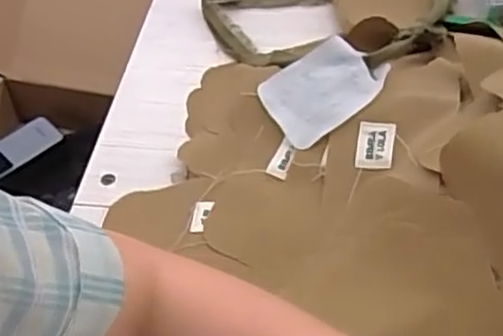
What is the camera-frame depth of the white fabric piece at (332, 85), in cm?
55.3
